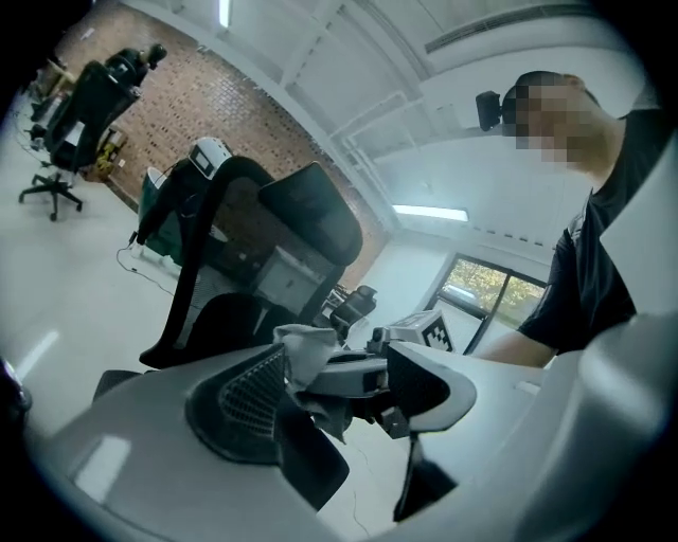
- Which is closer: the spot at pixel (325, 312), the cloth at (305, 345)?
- The cloth at (305, 345)
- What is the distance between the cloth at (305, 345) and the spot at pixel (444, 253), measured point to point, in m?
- 2.95 metres
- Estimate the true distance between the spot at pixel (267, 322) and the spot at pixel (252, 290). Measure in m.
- 0.12 metres
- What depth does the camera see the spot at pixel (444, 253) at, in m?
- 2.45 metres
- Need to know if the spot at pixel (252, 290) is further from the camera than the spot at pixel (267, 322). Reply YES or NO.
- NO
